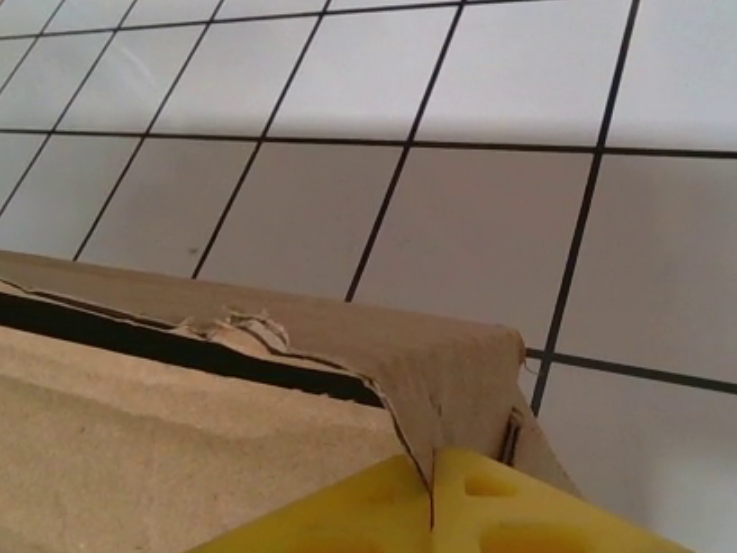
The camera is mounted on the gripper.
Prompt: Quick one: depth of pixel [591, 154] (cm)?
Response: About 31.4 cm.

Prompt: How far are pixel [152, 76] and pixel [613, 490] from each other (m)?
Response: About 0.410 m.

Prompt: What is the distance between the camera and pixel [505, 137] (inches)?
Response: About 13.4 in.

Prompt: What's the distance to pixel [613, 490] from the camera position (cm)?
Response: About 24.8 cm.

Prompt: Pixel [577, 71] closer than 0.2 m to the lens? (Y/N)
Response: N.

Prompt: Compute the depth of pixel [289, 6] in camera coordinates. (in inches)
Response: About 18.6 in.

